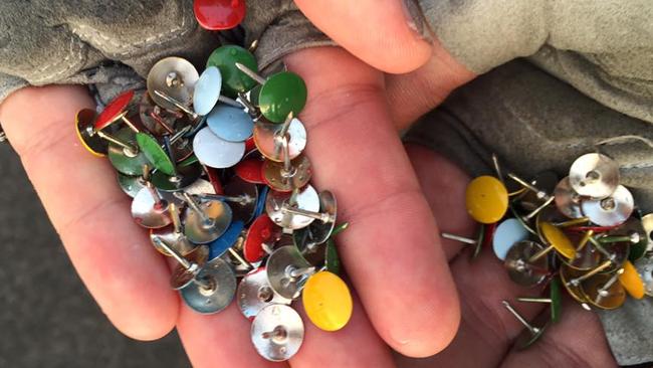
1. How far do you reckon the green thumbtack at (278, 94) is from the surface at (534, 249), in mm?
About 65 mm
2. Depth estimate for the green thumbtack at (278, 94), please. Give it in mm.
About 212 mm
3. What's the range from the camera to the thumbtack at (589, 273), in mm?
About 231 mm
4. I wonder if the surface at (534, 249) is further away from the camera than the surface at (423, 274). Yes or no?
Yes
5. Please report the distance between the lens and the surface at (251, 12). Give it in mm.
About 226 mm
6. Quick one: depth of the surface at (539, 218), in mm?
About 238 mm
7. Using depth, how far is the thumbtack at (589, 273) from the surface at (423, 274), in mm?
About 46 mm
